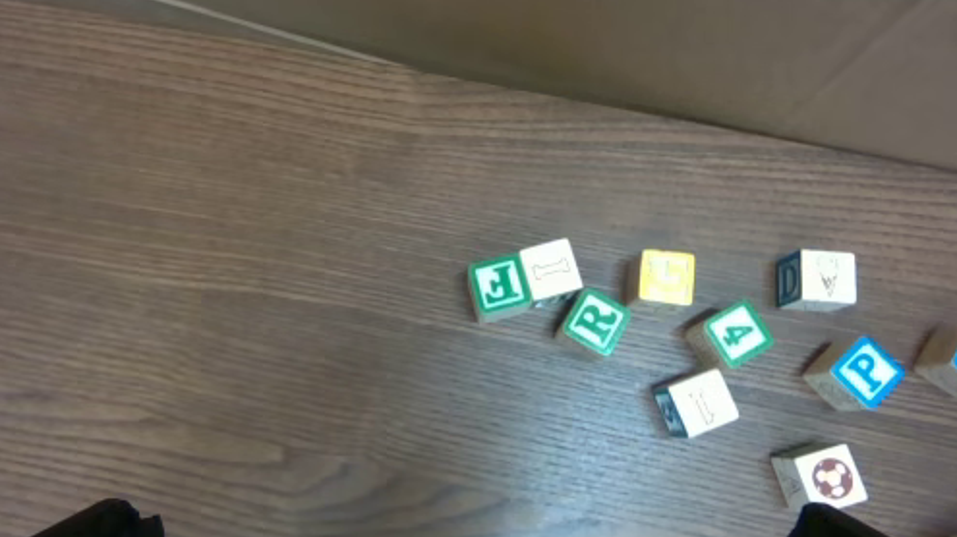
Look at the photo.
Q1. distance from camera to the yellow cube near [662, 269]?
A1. Around 35.6 cm.

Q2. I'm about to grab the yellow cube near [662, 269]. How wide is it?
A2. Around 3.5 cm.

